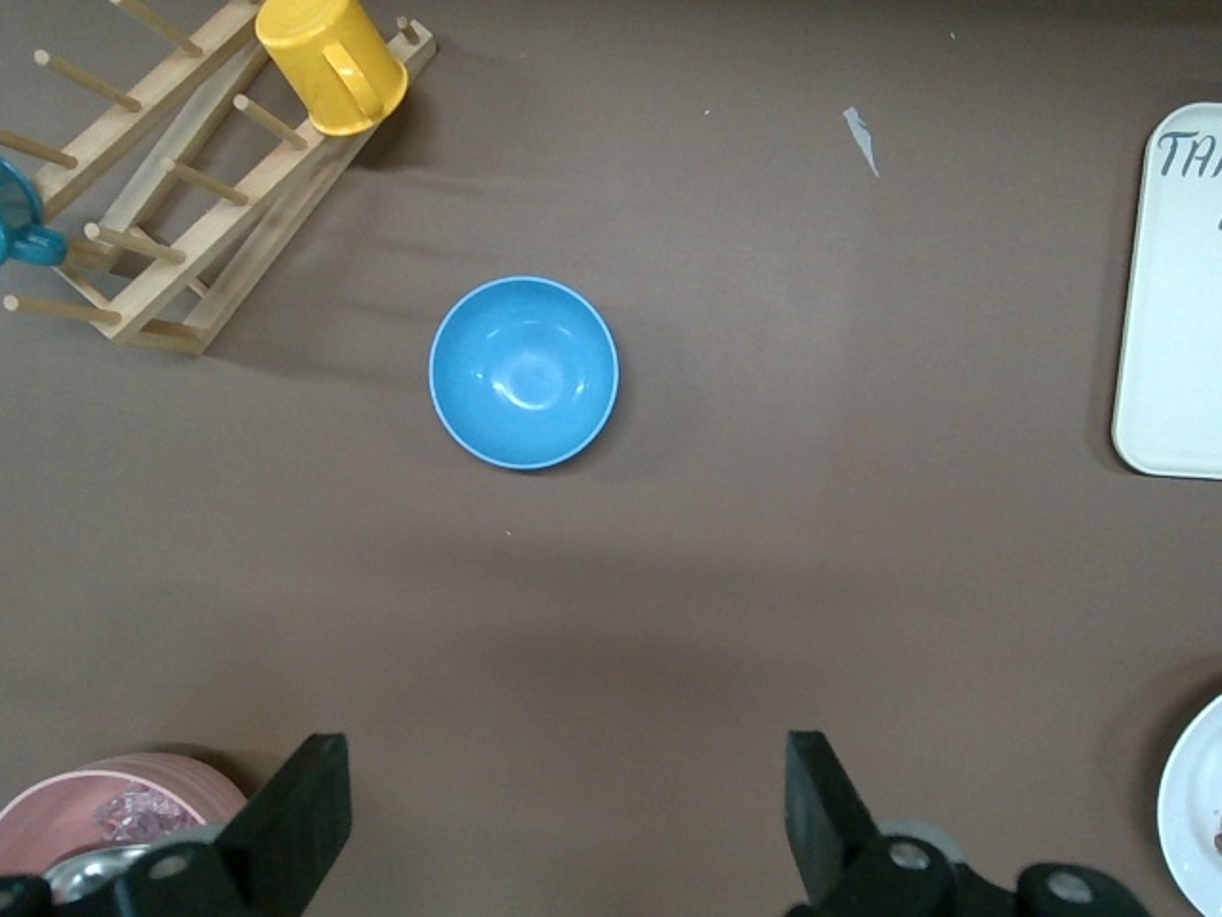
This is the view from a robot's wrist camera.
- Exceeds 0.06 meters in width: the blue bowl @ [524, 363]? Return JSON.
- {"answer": true}
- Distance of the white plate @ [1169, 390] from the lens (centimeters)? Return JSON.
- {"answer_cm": 54.0}
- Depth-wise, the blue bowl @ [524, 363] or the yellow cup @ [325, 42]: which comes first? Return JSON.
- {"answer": "yellow cup"}
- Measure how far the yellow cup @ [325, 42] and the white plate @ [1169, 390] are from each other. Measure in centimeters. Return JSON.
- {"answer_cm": 62.5}
